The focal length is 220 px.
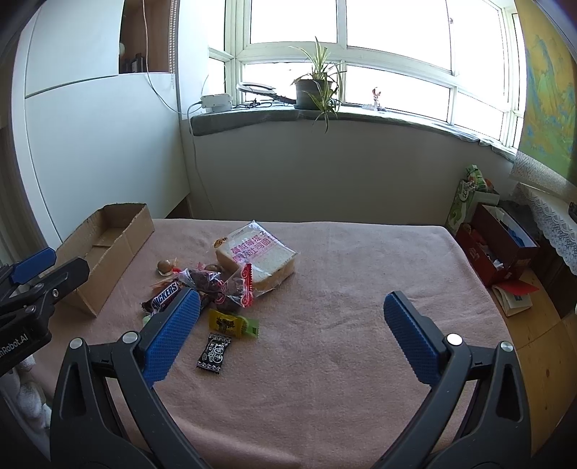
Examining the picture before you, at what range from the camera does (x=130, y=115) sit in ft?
1.510

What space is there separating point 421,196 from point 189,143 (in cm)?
97.1

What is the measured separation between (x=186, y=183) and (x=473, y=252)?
122.4 cm

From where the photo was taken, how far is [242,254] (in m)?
0.309

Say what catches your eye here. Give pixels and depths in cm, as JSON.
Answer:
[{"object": "yellow-green packet", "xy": [231, 324], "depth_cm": 23.6}]

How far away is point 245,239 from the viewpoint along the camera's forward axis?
334 millimetres

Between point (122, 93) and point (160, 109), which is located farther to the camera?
point (160, 109)

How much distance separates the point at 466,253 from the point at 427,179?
358mm

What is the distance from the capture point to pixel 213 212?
90.4 centimetres

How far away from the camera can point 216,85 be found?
3.616 feet

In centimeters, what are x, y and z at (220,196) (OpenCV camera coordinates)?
(-27.8, -12.9, 86.1)

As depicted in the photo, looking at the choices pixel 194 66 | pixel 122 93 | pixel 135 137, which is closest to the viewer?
pixel 122 93

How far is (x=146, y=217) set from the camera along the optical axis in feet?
1.277

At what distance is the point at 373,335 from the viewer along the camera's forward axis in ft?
0.756

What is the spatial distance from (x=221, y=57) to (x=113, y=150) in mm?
1023

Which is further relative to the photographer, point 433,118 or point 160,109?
point 433,118

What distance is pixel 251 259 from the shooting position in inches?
11.96

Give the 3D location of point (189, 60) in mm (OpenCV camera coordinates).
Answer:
(-418, -699, 660)
